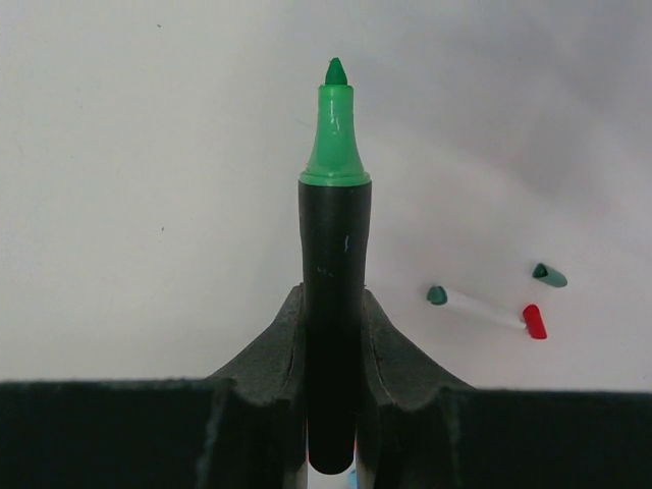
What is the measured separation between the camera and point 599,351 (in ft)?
1.345

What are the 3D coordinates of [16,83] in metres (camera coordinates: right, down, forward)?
(-0.109, -0.057, 0.157)

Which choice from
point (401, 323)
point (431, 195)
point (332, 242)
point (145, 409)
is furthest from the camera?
point (401, 323)

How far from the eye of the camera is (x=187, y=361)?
0.726 ft

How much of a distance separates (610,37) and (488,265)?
0.169 m

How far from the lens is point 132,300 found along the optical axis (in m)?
0.199

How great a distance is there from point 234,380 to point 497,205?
9.83 inches

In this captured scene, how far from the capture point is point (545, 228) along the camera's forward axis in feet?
1.028

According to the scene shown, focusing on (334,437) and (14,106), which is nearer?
(334,437)

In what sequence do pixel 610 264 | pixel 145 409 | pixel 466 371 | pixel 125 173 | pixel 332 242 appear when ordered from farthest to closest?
pixel 610 264 > pixel 466 371 > pixel 125 173 > pixel 332 242 > pixel 145 409

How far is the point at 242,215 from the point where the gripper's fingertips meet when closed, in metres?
0.079

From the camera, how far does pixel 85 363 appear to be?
7.83 inches

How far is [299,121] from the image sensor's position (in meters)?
0.206

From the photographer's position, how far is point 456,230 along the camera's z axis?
0.275m

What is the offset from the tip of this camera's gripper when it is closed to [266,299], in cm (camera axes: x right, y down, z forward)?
(-3.4, 1.1, 8.0)

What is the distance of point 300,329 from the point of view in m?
0.104

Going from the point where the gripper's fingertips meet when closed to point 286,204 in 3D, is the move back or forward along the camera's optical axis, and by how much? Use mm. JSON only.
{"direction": "forward", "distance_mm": 68}

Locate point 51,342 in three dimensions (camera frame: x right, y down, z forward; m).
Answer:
(-0.118, 0.042, 0.190)

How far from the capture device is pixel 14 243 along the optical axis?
172mm

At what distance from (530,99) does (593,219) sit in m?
0.130

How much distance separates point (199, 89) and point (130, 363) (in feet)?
0.423

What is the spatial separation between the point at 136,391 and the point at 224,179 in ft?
0.567

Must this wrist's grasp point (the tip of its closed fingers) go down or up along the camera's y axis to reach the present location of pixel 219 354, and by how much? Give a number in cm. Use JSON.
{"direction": "down", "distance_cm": 3.9}

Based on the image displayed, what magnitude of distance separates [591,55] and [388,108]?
159mm

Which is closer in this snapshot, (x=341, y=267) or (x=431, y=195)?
(x=341, y=267)

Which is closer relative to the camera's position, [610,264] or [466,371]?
[466,371]

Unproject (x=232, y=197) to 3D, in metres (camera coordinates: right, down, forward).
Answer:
(-0.043, -0.022, 0.204)
